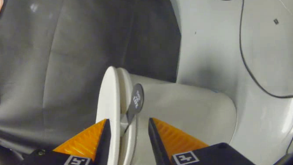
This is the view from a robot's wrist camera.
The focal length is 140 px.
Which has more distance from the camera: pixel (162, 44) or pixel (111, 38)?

Pixel (162, 44).

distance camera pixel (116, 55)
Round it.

Roughly 55cm.

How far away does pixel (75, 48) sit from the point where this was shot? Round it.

Roughly 49cm.

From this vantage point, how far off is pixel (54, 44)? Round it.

Roughly 45cm.

